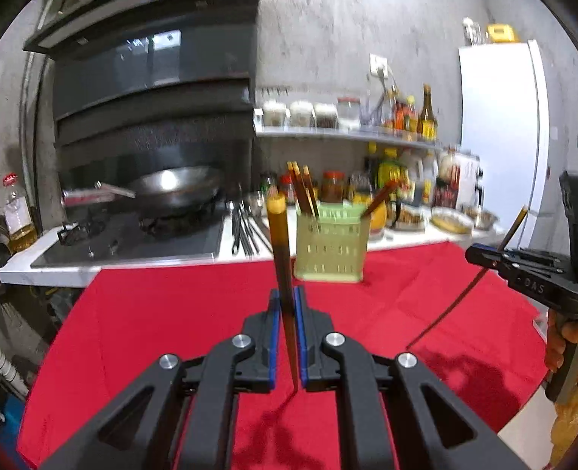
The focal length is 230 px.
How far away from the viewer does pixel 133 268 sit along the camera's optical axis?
0.449m

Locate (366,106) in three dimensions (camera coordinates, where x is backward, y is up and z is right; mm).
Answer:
(-738, 479, 289)

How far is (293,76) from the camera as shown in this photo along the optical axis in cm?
73.4

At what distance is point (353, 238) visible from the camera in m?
0.406

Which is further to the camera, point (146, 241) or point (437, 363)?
point (146, 241)

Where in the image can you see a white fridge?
(505, 129)

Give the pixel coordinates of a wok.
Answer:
[176, 189]

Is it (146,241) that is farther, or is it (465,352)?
(146,241)

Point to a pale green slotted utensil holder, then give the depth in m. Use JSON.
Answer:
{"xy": [329, 246], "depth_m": 0.416}

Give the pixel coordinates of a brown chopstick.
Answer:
(280, 250)

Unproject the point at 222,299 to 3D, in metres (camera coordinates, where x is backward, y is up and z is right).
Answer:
(-0.386, -0.112, -0.116)

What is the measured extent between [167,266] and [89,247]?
350 millimetres

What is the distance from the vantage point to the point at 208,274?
1.481 ft

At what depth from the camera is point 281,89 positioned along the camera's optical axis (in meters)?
0.748

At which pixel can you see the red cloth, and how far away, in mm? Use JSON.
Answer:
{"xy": [172, 318], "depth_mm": 330}

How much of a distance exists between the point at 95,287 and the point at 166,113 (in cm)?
63.1

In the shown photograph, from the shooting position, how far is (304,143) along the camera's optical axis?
2.796 ft

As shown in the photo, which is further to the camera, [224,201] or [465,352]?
[224,201]

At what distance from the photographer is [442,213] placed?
29.41 inches

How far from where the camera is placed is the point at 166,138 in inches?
28.60

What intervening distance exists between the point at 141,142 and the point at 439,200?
3.988 feet

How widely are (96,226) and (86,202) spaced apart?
354 millimetres
